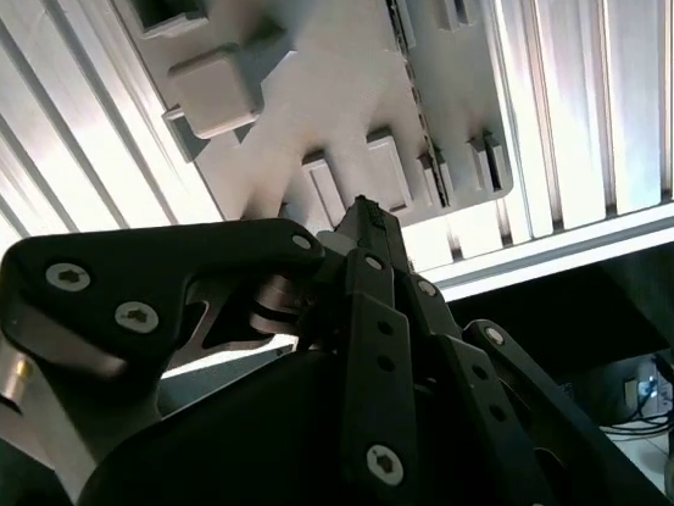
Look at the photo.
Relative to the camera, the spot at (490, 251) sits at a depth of 38.4 cm.
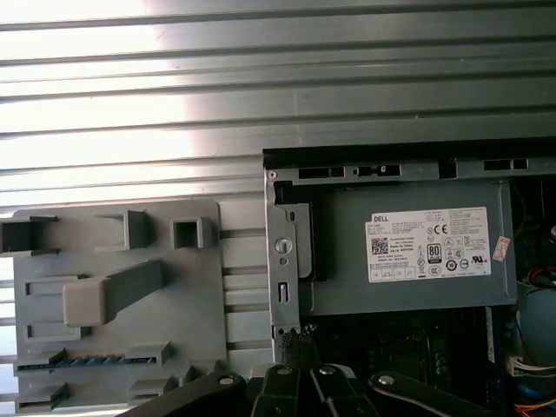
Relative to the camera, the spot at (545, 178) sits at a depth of 21.6 cm.
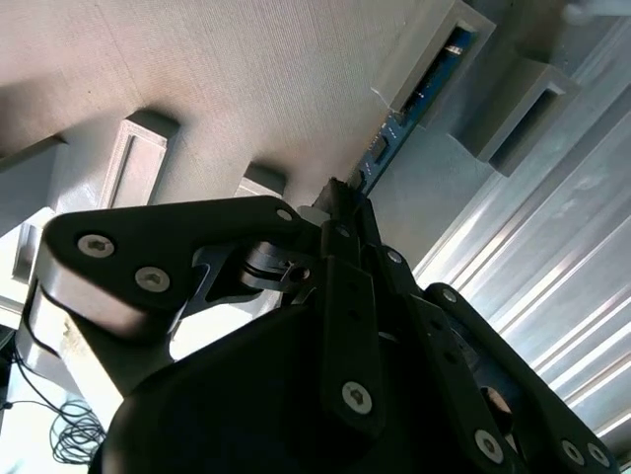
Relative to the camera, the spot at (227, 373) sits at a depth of 6.7 cm.
